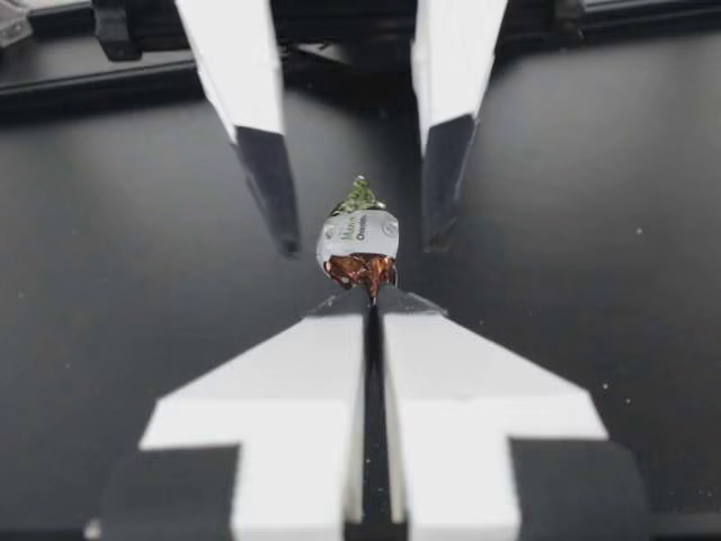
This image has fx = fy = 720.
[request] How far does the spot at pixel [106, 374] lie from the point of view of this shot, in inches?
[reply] About 15.6 in from the camera.
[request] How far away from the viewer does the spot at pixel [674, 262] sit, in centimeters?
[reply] Somewhere near 39.5 cm.
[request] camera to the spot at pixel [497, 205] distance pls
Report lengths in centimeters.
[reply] The camera is 45.0 cm from the spot at pixel [497, 205].
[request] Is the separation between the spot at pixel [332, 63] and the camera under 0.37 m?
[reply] no
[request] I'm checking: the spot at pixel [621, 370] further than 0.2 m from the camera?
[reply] yes
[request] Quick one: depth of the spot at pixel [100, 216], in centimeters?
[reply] I'd say 50.4 cm.
